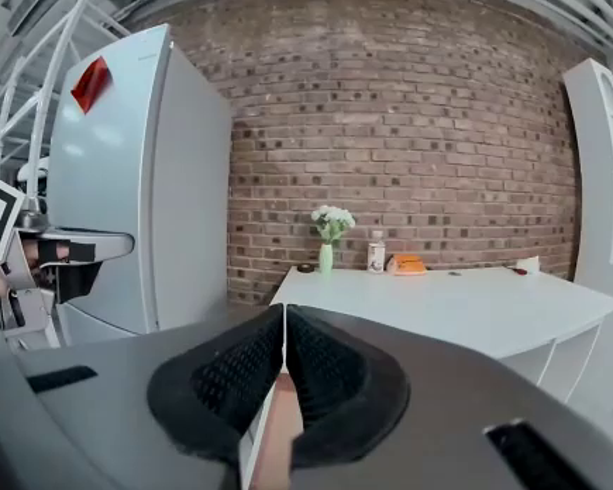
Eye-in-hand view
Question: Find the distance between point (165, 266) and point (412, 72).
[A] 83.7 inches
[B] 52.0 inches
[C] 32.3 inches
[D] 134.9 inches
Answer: [B]

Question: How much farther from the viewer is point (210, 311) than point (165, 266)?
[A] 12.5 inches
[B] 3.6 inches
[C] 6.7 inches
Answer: [A]

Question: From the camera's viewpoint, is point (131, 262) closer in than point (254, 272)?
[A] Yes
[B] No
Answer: [A]

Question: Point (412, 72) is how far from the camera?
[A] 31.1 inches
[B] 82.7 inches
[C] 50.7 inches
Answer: [A]

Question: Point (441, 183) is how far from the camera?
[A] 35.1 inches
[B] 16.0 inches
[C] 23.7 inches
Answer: [A]

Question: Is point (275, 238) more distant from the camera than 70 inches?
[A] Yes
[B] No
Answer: [B]

